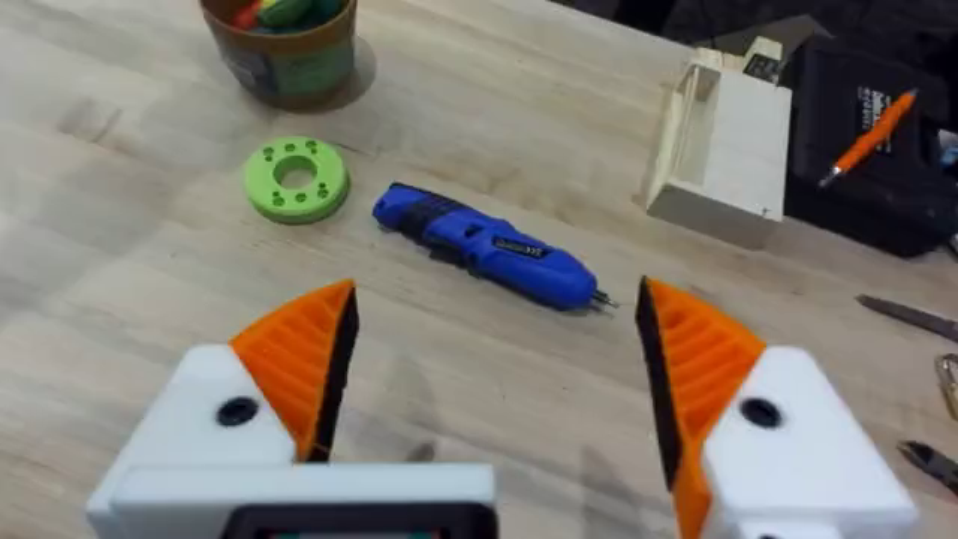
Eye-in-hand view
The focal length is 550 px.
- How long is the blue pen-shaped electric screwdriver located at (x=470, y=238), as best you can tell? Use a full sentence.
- The estimated length of the blue pen-shaped electric screwdriver located at (x=470, y=238) is 8.8 inches.
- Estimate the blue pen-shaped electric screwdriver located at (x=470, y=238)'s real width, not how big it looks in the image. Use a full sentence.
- The blue pen-shaped electric screwdriver located at (x=470, y=238) has a width of 2.0 inches.
